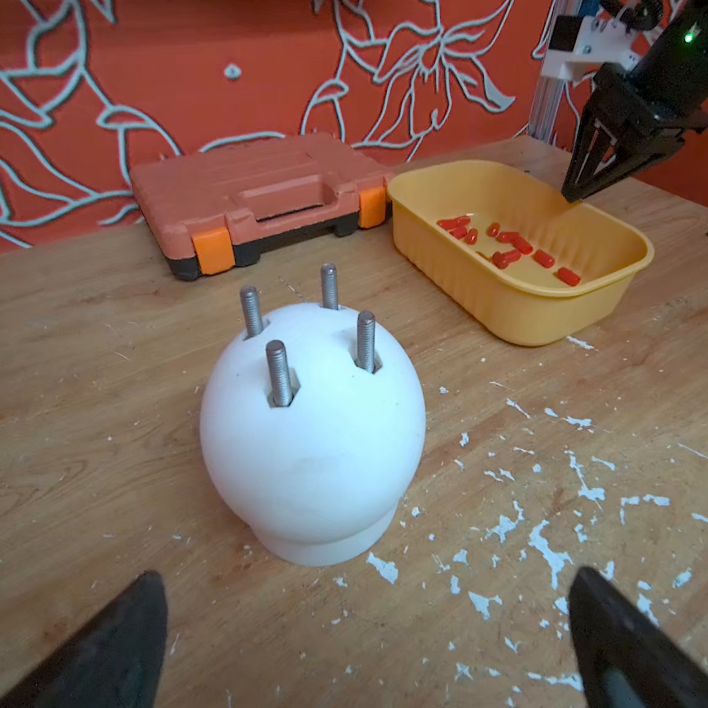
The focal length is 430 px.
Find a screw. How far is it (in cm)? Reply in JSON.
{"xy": [275, 350], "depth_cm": 16.3}
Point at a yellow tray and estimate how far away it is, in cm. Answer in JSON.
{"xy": [519, 300], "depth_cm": 33.5}
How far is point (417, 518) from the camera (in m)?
0.26
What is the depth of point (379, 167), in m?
0.50
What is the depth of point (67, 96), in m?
0.45
